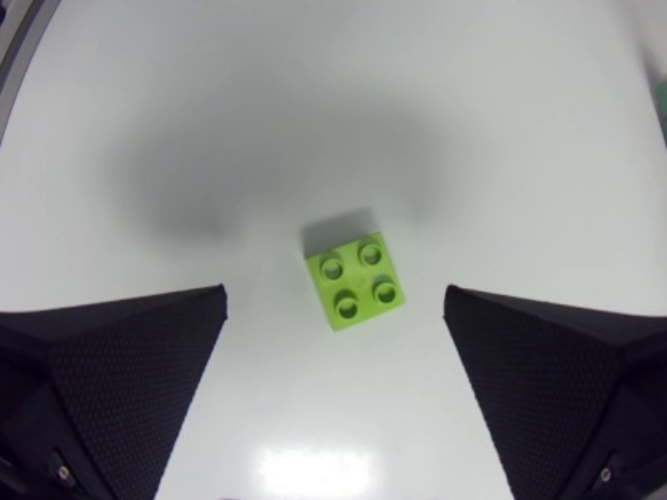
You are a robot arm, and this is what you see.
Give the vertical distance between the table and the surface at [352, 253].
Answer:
0.018 m
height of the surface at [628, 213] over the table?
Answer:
0.000 m
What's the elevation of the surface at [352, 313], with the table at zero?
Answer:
0.020 m
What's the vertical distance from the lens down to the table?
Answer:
0.161 m
